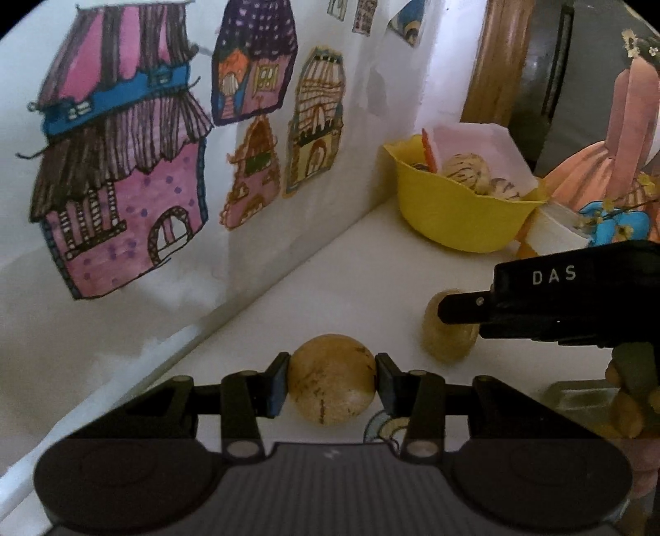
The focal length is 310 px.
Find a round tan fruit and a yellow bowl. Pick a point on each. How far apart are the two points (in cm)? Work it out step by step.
Round tan fruit: at (331, 380), depth ~ 12.2 cm
Yellow bowl: at (443, 209), depth ~ 30.0 cm
Offset across the image ~ 16.8 cm
Depth offset = 30.0 - 12.2 = 17.8 cm
Total distance = sqrt(offset across the image**2 + depth offset**2) = sqrt(16.8**2 + 17.8**2) = 24.5 cm
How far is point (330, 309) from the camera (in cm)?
23.8
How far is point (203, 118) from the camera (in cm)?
10.2
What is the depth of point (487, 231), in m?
0.30
